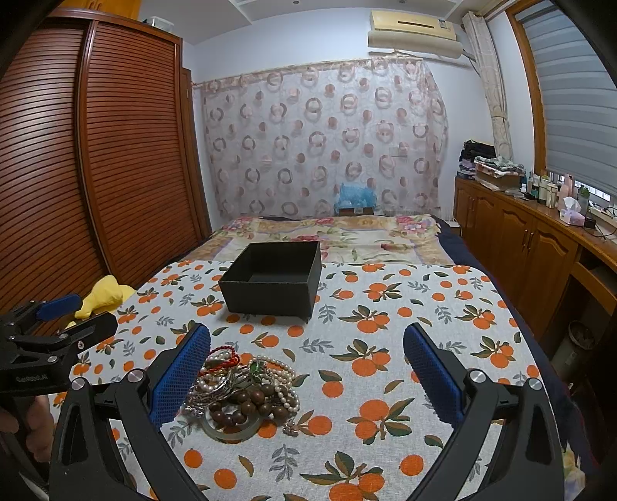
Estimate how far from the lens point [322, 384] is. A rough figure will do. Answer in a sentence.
The distance from the camera to point [322, 384] comes out to 222 millimetres.
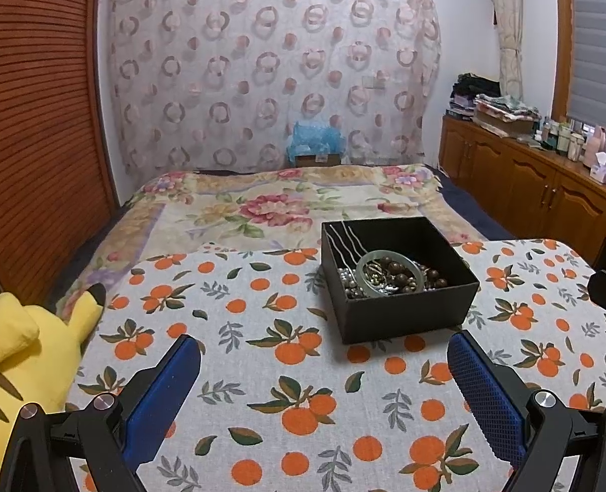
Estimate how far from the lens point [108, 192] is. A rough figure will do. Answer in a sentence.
The distance from the camera to point [108, 192] comes out to 1110 millimetres.
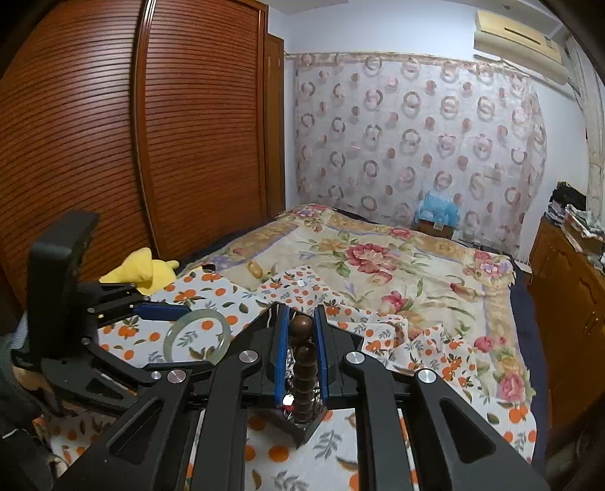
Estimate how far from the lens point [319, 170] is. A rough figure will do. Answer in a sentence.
The distance from the camera to point [319, 170] comes out to 2136 millimetres.
